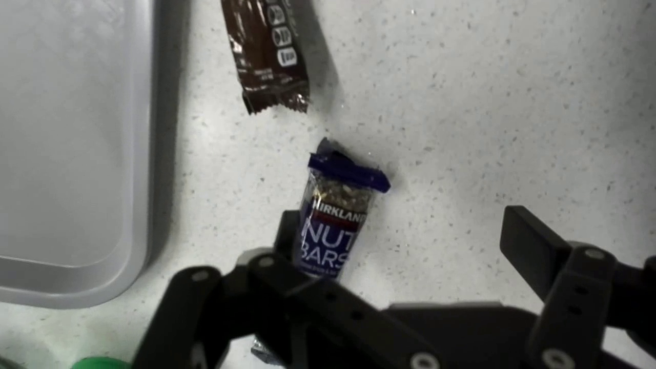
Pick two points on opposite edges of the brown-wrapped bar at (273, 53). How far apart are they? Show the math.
Real size ≈ 3.1 cm
Opposite edges: (235, 63), (300, 47)
Apparent size = √((300 - 235)² + (63 - 47)²) = 67 px
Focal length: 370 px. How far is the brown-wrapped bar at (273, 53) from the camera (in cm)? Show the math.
Depth = focal length × real size / apparent size = 370 × 3.1 / 67 = 17.1 cm
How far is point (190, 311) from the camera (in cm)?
9.1
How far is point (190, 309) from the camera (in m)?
0.092
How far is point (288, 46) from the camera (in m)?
0.171
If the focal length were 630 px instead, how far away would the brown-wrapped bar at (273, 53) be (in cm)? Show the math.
Depth = focal length × real size / apparent size = 630 × 3.1 / 67 = 29.1 cm
